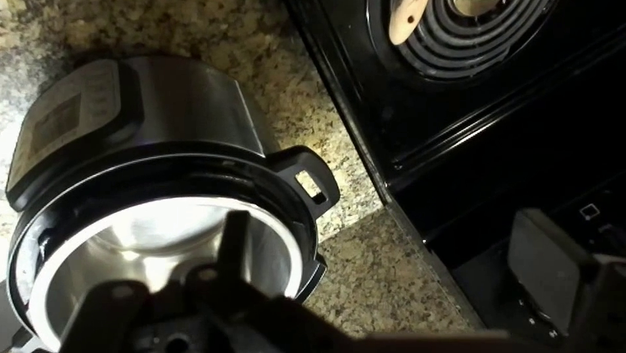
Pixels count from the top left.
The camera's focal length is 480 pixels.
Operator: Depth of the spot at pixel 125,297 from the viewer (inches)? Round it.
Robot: Close to 4 in.
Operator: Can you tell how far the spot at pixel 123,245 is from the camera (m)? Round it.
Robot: About 0.45 m from the camera.
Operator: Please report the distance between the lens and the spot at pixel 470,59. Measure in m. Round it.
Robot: Depth: 0.51 m.
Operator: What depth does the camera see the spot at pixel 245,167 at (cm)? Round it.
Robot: 34 cm.
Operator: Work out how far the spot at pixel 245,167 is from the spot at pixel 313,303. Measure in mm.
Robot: Looks like 363 mm.
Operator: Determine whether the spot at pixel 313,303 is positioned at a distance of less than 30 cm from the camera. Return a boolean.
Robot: False
